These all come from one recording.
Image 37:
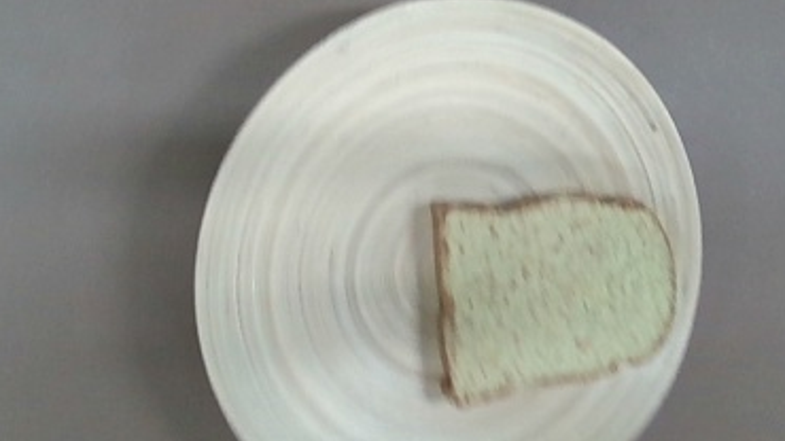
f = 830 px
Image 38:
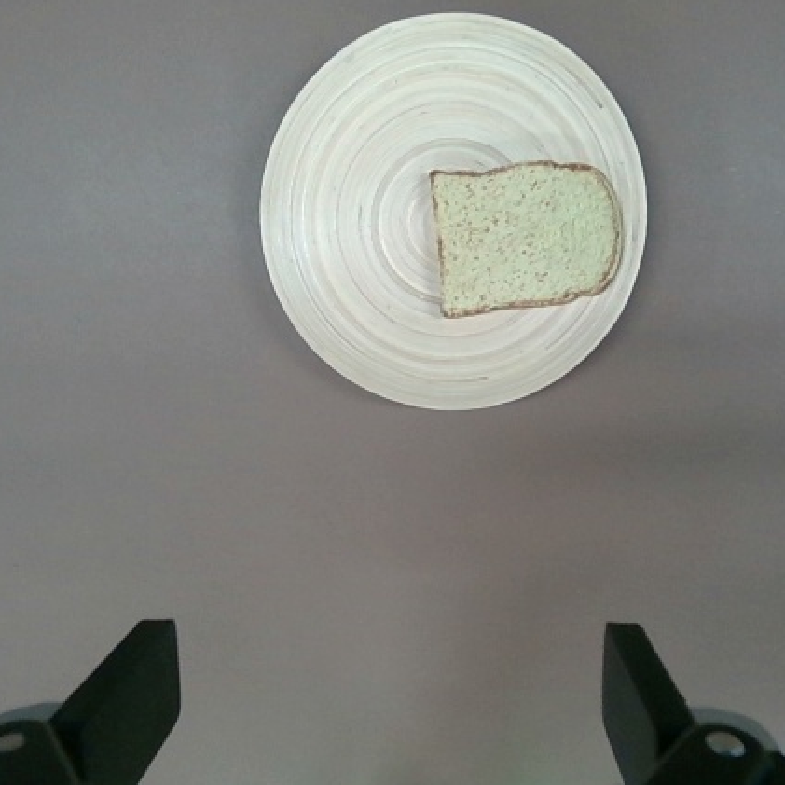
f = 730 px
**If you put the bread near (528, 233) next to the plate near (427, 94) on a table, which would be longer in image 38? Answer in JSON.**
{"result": "plate"}

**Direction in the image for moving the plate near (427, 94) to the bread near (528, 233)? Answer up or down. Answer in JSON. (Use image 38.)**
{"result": "down"}

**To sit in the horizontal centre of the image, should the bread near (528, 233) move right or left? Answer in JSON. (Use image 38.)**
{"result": "left"}

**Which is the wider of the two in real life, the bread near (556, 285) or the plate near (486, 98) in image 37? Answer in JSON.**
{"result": "plate"}

